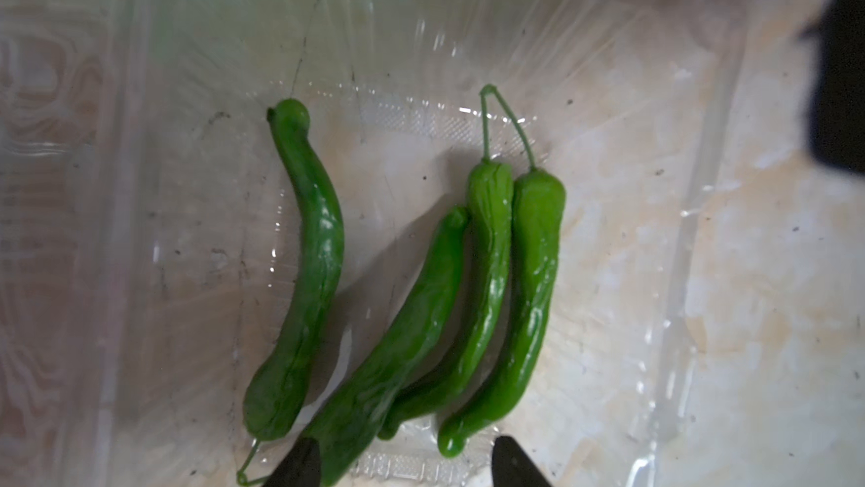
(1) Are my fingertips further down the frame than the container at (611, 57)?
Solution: yes
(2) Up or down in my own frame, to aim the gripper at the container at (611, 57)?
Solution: up
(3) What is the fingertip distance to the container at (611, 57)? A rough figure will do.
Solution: 6 in
